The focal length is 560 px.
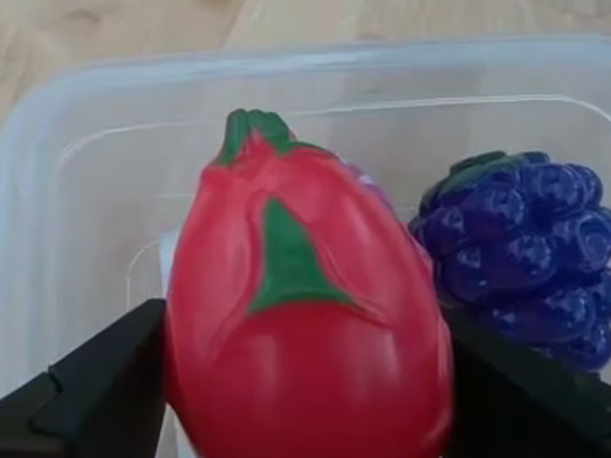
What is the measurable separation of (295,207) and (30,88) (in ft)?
0.484

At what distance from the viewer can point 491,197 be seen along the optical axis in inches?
5.09

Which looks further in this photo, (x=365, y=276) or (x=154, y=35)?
(x=154, y=35)

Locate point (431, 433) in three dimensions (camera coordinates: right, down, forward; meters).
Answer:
(0.017, 0.028, 0.079)

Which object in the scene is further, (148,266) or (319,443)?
(148,266)

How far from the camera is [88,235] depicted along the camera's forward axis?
0.164 metres

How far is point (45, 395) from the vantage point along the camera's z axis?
0.213 ft

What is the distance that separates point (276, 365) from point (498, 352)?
3.4 centimetres

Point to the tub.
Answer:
(88, 160)

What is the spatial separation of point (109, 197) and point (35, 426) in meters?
0.118

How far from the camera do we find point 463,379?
88mm

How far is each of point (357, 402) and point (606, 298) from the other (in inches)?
3.06

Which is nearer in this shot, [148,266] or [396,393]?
[396,393]

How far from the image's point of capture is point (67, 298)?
0.507 feet

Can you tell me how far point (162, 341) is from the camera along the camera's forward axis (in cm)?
8.8

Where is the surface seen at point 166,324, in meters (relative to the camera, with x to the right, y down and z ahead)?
(-0.023, 0.016, 0.090)

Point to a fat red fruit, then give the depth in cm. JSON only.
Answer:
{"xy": [307, 348], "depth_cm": 7.5}

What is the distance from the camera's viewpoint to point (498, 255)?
126 mm

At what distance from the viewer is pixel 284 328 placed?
0.075 metres
